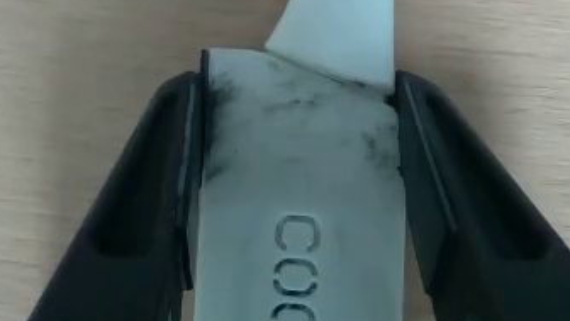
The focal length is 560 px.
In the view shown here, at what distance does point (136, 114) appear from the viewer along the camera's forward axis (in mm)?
123

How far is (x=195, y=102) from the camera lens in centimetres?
10.8

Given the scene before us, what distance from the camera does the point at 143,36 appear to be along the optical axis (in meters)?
0.124

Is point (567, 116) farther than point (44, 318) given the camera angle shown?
Yes

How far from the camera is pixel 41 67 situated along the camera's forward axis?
123 mm

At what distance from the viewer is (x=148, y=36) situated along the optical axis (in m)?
0.124

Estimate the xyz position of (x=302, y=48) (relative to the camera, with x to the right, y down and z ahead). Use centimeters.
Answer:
(0.4, -2.3, 11.4)

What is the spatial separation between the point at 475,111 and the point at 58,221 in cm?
9.6

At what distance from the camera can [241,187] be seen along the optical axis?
111 millimetres

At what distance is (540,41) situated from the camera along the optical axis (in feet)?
0.421

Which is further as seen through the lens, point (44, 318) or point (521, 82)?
point (521, 82)

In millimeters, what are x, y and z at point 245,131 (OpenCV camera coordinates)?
(-8, -6, 112)

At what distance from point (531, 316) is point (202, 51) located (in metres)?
0.077

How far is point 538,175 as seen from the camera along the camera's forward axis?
4.94 inches

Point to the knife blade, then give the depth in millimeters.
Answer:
[309, 167], 112 millimeters

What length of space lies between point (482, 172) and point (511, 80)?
4.2 cm
